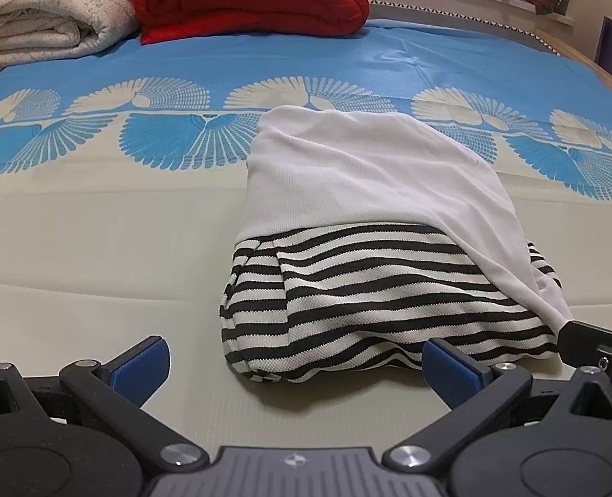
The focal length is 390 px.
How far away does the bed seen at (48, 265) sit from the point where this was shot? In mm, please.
Roughly 330 mm.
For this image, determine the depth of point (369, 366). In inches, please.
Roughly 9.8 in.
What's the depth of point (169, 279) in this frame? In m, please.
Roughly 0.328 m.
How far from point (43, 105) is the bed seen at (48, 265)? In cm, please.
Roughly 46.0 cm.
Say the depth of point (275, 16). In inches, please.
Roughly 31.9 in.
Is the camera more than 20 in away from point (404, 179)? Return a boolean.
False
